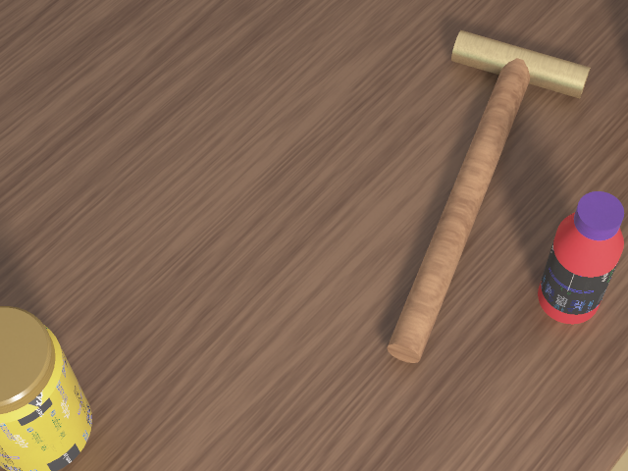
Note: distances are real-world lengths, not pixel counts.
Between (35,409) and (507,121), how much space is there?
0.429 metres

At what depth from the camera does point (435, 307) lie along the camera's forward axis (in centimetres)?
79.3

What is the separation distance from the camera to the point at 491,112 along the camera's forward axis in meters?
0.878

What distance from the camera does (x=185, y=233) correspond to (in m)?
0.854

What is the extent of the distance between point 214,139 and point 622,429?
386 millimetres

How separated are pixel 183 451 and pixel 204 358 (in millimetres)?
71

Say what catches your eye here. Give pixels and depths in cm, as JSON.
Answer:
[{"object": "hammer", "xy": [476, 174], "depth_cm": 84.6}]

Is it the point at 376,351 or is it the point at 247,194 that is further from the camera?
the point at 247,194

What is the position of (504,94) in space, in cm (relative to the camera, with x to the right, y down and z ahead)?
(15.2, -11.2, 88.5)

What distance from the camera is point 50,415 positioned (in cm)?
69.0

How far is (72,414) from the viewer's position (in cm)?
71.9

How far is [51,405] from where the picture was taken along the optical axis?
0.684 metres

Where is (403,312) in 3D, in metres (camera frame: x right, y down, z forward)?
(0.064, 0.055, 0.792)

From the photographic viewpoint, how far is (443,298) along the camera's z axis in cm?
80.2

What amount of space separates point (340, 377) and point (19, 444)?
0.739 ft

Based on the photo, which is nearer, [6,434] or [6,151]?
[6,434]

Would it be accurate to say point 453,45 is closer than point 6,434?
No

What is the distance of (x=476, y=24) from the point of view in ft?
3.143
